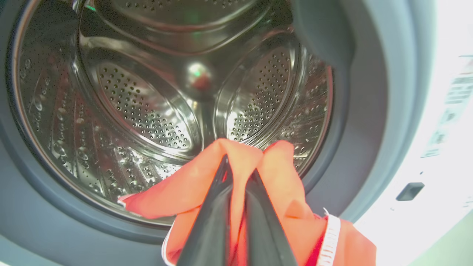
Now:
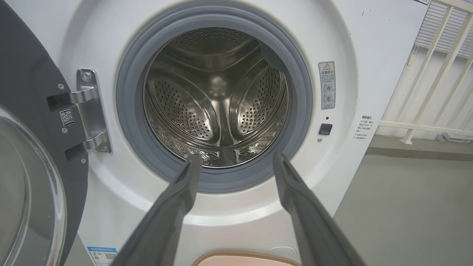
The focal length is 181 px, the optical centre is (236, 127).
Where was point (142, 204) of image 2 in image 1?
out of view
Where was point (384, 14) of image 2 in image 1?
out of view
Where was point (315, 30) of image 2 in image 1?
out of view
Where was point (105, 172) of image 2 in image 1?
out of view
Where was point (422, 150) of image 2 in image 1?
hidden
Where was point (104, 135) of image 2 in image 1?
out of view
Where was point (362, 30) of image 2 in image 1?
out of view
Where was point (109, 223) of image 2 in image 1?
out of view
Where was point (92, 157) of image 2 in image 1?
out of view
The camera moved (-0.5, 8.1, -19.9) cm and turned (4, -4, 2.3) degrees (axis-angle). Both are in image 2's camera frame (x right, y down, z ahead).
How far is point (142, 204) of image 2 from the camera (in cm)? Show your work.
Same point in image 1: out of view, so can't triangulate
Depth ≈ 36.4 cm
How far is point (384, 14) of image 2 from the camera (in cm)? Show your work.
Same point in image 1: out of view, so can't triangulate
Depth ≈ 25.2 cm
